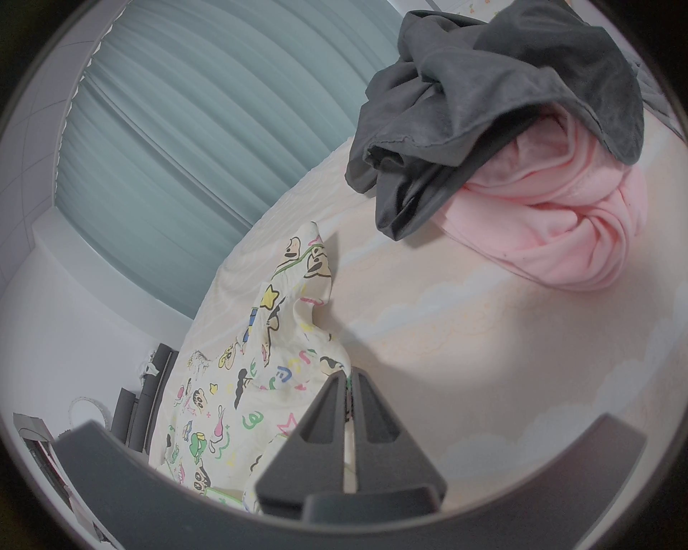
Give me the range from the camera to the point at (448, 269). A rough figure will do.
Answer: 4 inches
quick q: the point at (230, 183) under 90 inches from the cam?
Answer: Yes
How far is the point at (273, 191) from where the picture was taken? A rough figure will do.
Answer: 45 inches
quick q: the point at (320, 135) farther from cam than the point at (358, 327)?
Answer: Yes
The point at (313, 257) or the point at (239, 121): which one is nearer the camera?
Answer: The point at (313, 257)
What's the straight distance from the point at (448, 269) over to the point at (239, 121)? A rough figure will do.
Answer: 53 inches
